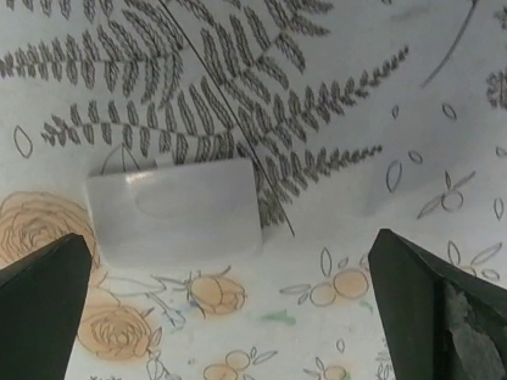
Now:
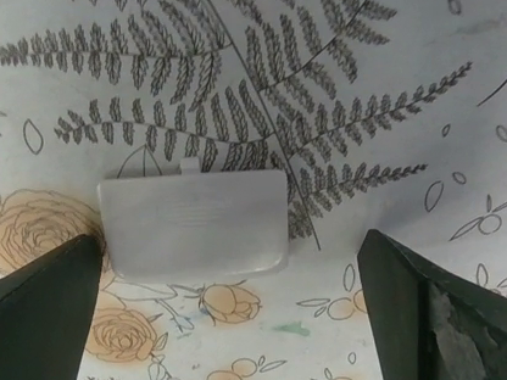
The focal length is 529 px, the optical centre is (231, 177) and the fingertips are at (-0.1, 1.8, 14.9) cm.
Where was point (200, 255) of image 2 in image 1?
[182, 246]
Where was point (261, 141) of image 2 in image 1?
[226, 133]
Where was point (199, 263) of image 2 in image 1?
[182, 255]
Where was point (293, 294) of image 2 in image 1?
[274, 281]
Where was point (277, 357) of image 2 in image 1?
[268, 348]
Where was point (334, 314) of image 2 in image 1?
[317, 301]
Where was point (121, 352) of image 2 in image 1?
[119, 349]
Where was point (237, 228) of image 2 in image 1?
[211, 217]
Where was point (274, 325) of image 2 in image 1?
[261, 315]
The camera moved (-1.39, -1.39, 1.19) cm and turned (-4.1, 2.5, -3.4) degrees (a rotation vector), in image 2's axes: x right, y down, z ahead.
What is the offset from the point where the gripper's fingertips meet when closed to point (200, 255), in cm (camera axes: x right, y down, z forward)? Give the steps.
In image 1: (182, 246)
Lens distortion: small
Corrected for the turn = (182, 246) rotated by (4.1, -2.5, 3.4) degrees = (156, 204)
Parallax in y = 204 - 255 = -51 px
Pixels from centre = 204 - 177 = 27 px
Depth = (focal length × move down - pixels from centre × move ahead) / parallax = (529 × (-1.39) - 27 × 1.19) / (-51) = (-735.31 - 32.13) / (-51) = -767.44 / (-51) = 15.0 cm
Right of the camera = (x - centre x) × depth / focal length = (200 - 231) × 15.0 / 529 = -0.9 cm
Down from the camera = (y - centre y) × depth / focal length = (255 - 177) × 15.0 / 529 = 2.2 cm
From the fingertips = (right, down, depth) - fingertips = (-0.9, 2.2, 15.0) - (-0.1, 1.8, 14.9) = (-0.8, 0.4, 0.1) cm
Between the fingers? yes
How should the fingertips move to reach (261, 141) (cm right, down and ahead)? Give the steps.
In image 1: (226, 133)
Lens distortion: small
Corrected for the turn = (226, 133) rotated by (4.1, -2.5, 3.4) degrees = (207, 94)
Parallax in x = 207 - 261 = -54 px
Pixels from centre = 207 - 231 = -24 px
Depth = (focal length × move right - pixels from centre × move ahead) / parallax = (529 × (-1.39) - (-24) × 1.19) / (-54) = (-735.31 - (-28.56)) / (-54) = -706.75 / (-54) = 13.1 cm
Right of the camera = (x - centre x) × depth / focal length = (261 - 231) × 13.1 / 529 = 0.7 cm
Down from the camera = (y - centre y) × depth / focal length = (141 - 177) × 13.1 / 529 = -0.9 cm
From the fingertips = (right, down, depth) - fingertips = (0.7, -0.9, 13.1) - (-0.1, 1.8, 14.9) = (0.8, -2.7, -1.8) cm
Between the fingers? no
